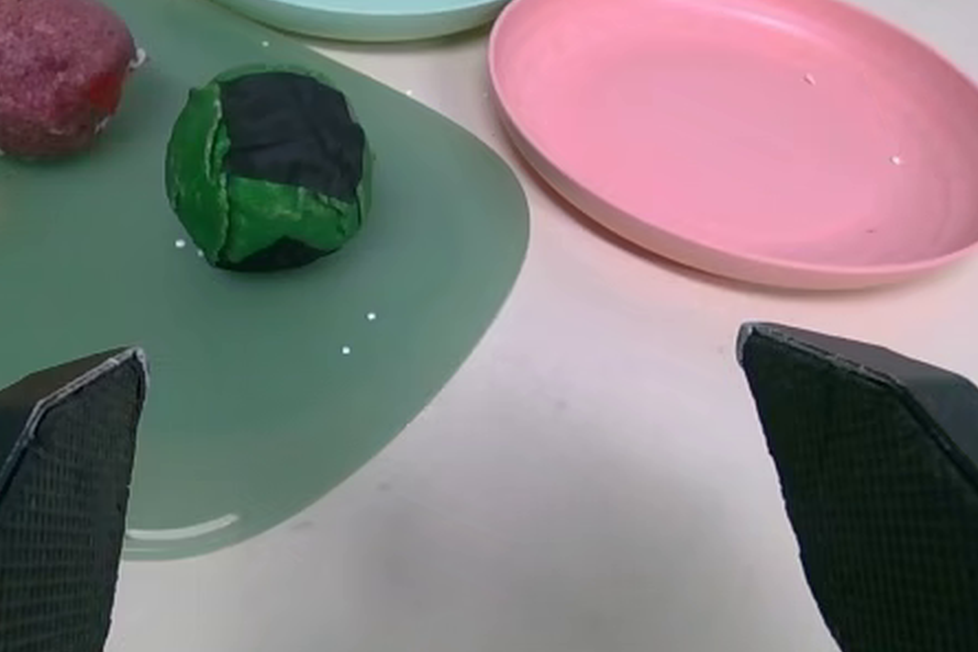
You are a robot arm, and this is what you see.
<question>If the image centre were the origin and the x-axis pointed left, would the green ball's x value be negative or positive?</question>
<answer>positive</answer>
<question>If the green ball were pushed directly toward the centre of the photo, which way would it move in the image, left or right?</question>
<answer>right</answer>
